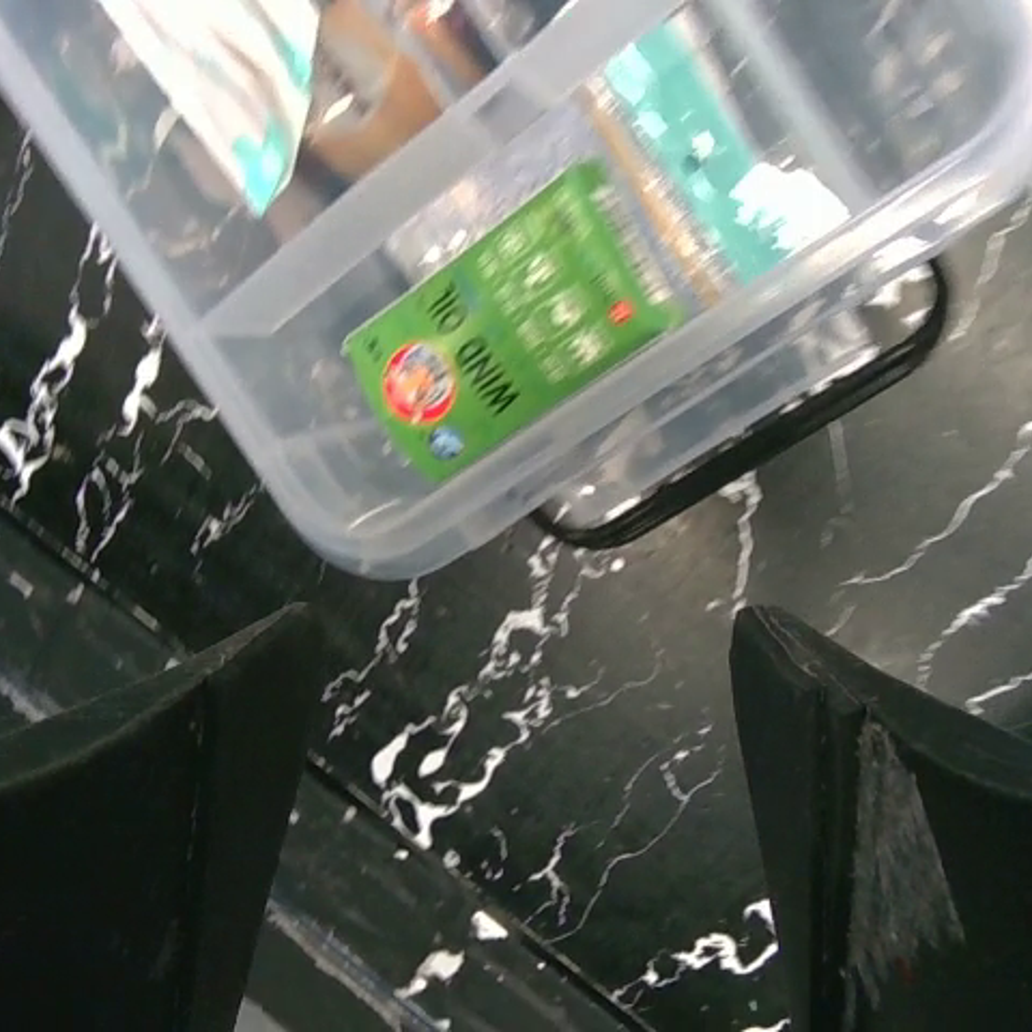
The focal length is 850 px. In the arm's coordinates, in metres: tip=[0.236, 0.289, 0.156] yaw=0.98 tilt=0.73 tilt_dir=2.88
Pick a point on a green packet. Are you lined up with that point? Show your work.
Green packet: at (529, 345)
Going straight down, the gripper lands at: (656, 495)
Offset right in the image ≈ -0.003 m
Offset up in the image ≈ 0.047 m
Image right, in the arm's axes = (cos(yaw), sin(yaw)) = (cos(0.98), sin(0.98)) = (0.557, 0.830)
Image up, in the arm's axes = (-sin(yaw), cos(yaw)) = (-0.830, 0.557)
Move = offset right × image right + offset up × image up = -0.003 × (0.557, 0.830) + 0.047 × (-0.830, 0.557) = (-0.041, 0.024) m
New position = tip + move = (0.236, 0.289) + (-0.041, 0.024) = (0.195, 0.313) m
Length of the move = √((-0.041)² + 0.024²) = 0.048 m
Lined up (within 0.02 m)? 0.048 ≥ 0.02, so no
